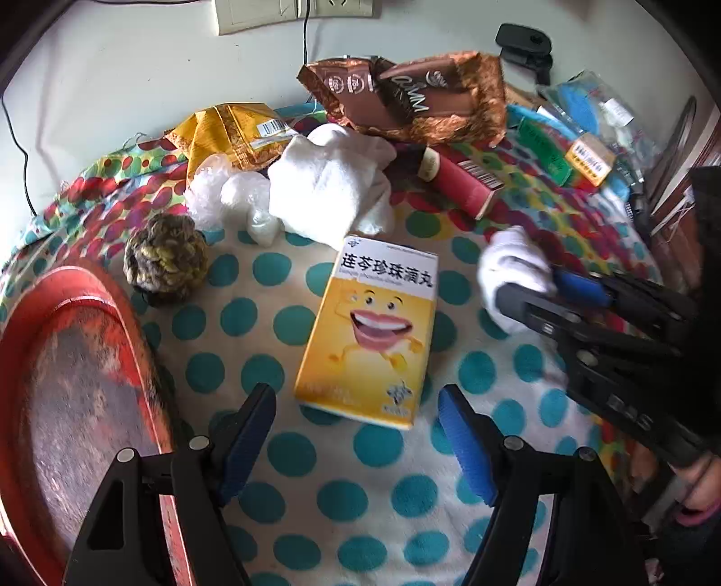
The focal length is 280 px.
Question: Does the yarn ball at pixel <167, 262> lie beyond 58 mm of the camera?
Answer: yes

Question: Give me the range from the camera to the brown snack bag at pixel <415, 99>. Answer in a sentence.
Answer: The camera sees the brown snack bag at pixel <415, 99> at a depth of 148 mm.

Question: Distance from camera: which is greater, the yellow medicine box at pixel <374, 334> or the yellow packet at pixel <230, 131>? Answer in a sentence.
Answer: Seen from the camera, of the yellow medicine box at pixel <374, 334> and the yellow packet at pixel <230, 131> the further one is the yellow packet.

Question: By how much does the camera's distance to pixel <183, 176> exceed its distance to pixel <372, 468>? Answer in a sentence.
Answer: The camera's distance to pixel <183, 176> is greater than its distance to pixel <372, 468> by 81 mm.

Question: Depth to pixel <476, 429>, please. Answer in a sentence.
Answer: The depth of pixel <476, 429> is 80 mm.

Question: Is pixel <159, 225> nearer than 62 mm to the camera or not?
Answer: no

